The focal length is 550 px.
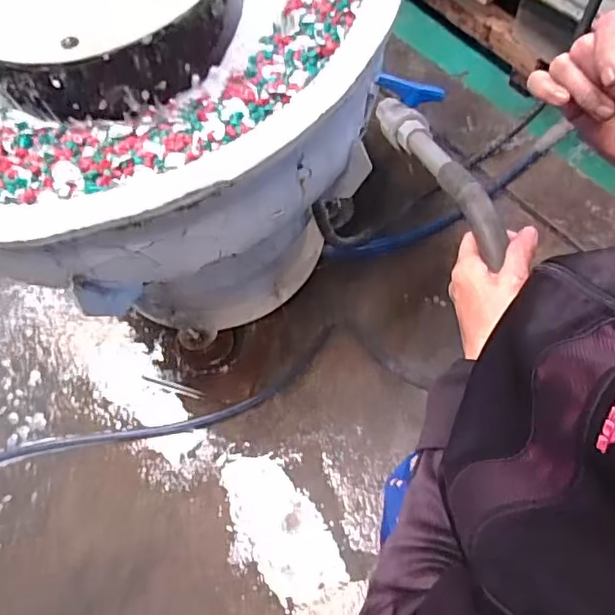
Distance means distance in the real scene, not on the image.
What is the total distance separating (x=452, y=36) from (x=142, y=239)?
5.520 feet

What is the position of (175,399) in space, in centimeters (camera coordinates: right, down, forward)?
(-33.7, 24.3, 149.5)

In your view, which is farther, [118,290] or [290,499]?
[290,499]

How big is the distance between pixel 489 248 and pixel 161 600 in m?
1.21

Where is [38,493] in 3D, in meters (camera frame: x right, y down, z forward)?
(-0.650, 0.457, 1.435)

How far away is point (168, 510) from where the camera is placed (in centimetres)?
138.4

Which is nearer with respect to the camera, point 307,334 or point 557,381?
point 557,381

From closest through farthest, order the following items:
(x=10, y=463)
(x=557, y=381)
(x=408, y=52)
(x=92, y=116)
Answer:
(x=557, y=381) → (x=92, y=116) → (x=10, y=463) → (x=408, y=52)

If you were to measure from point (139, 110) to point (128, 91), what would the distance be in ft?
0.10

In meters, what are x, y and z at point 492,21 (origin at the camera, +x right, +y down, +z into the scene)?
(0.677, -1.040, 1.954)

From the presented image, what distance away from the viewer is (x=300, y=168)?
82.4cm

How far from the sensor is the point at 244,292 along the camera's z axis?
4.975 feet

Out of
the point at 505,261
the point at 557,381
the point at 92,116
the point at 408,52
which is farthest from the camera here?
the point at 408,52

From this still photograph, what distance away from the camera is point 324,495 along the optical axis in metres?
1.34

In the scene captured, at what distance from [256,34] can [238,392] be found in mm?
871

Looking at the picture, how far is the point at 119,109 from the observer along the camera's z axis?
0.89 metres

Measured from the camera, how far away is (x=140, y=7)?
836 millimetres

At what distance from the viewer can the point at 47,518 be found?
1411 mm

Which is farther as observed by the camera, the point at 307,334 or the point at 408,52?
the point at 408,52

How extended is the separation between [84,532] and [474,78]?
1860 mm

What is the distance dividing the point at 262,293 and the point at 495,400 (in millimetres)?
1234

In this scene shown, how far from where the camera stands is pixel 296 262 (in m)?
1.54

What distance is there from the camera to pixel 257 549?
51.75 inches
